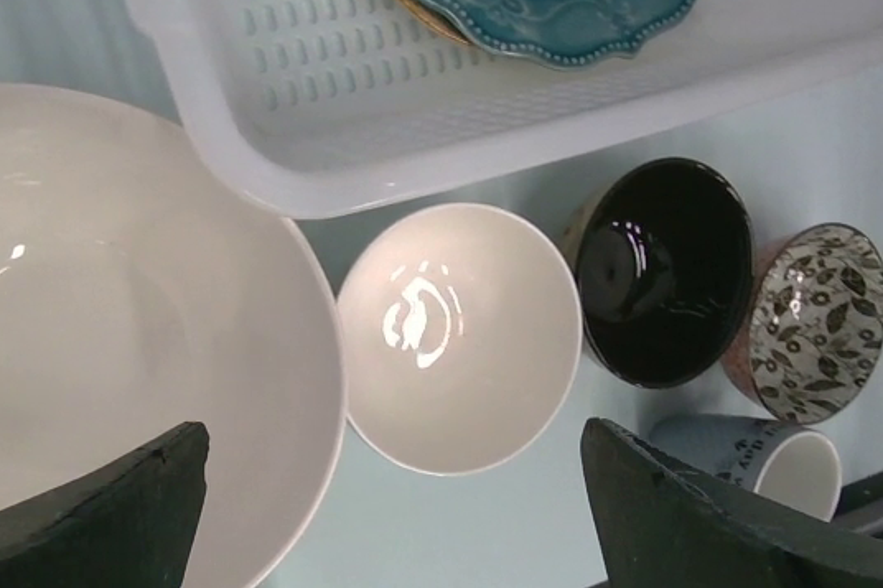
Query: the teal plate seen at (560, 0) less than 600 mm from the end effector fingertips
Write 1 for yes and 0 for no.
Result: 1
